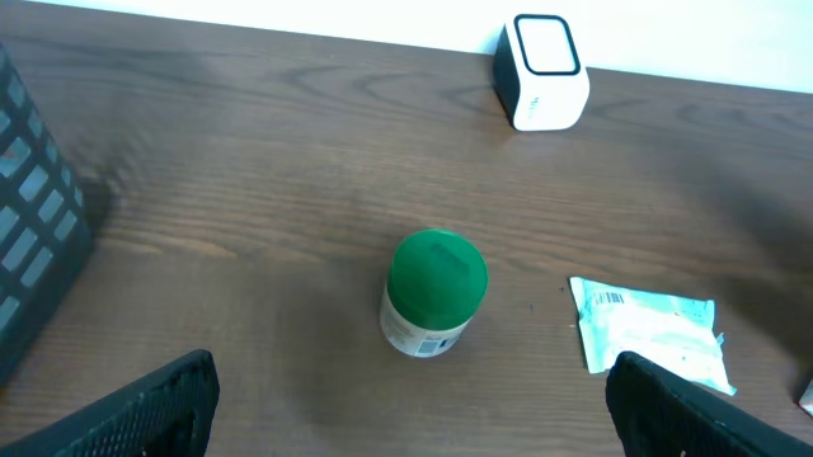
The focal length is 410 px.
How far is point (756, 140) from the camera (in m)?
0.559
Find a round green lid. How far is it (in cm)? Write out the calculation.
Position in the image: (438, 272)
Edge pixels: (422, 326), (453, 233)
Span in the image = sqrt((453 - 422)^2 + (326 - 233)^2) = 98 px
Actual span ≈ 6.7 cm
Distance from the camera = focal length * actual span / span in the image = 410 * 6.7 / 98 = 28.0 cm
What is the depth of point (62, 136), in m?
0.396
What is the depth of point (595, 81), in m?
0.584
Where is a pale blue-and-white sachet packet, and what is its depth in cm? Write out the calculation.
Position in the image: (653, 324)
Edge pixels: (579, 324), (719, 346)
Span in the image = sqrt((719 - 579)^2 + (346 - 324)^2) = 142 px
Actual span ≈ 11.9 cm
Distance from the camera = focal length * actual span / span in the image = 410 * 11.9 / 142 = 34.4 cm
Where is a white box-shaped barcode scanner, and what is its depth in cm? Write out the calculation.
Position in the image: (540, 74)
Edge pixels: (494, 72), (584, 72)
Span in the image = 584 - 494 = 90 px
Actual span ≈ 10.6 cm
Distance from the camera = focal length * actual span / span in the image = 410 * 10.6 / 90 = 48.3 cm
